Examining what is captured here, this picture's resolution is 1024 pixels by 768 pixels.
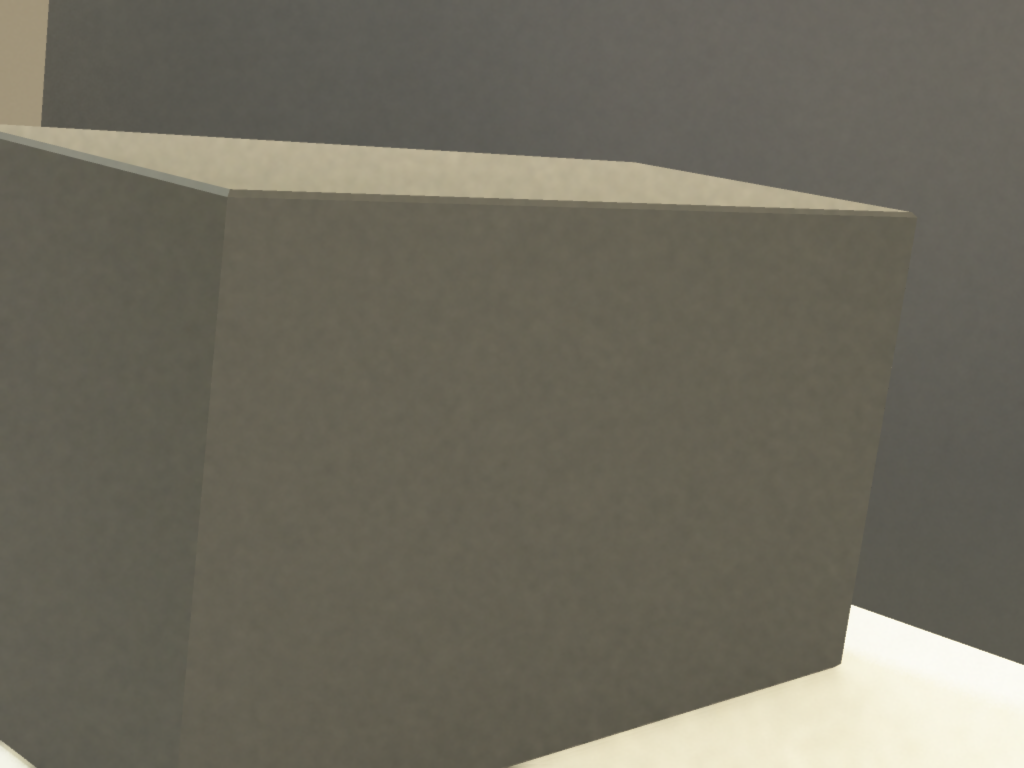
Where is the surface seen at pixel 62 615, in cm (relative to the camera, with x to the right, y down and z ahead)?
(-5.9, 3.0, 21.8)

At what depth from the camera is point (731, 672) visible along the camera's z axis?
280mm

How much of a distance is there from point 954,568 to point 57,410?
35.5 centimetres

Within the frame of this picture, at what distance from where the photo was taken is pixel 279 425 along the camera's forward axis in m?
0.199

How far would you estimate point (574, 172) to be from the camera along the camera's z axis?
0.282m

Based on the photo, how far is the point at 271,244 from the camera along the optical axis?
0.630 ft

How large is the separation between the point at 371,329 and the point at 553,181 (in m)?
0.062

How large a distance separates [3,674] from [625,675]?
9.3 centimetres

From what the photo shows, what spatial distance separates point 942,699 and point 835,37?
28.2 cm

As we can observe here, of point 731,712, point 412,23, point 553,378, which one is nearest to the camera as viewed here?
point 553,378

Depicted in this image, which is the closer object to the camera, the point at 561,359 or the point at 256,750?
the point at 256,750

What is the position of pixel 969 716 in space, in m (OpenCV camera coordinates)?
(0.080, 0.058, 0.289)

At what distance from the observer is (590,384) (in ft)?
0.778

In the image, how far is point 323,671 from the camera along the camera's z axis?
0.700 ft

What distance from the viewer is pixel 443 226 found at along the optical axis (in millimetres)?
210

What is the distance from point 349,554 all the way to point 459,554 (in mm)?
20

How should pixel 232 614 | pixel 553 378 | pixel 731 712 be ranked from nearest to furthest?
1. pixel 232 614
2. pixel 553 378
3. pixel 731 712

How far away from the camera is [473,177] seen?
0.805ft

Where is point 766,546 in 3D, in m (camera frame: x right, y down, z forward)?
(0.043, 0.027, 0.278)

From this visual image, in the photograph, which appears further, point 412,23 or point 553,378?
point 412,23

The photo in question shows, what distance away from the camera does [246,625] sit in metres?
0.203

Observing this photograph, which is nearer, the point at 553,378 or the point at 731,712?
the point at 553,378

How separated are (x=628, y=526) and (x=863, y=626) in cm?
9.9
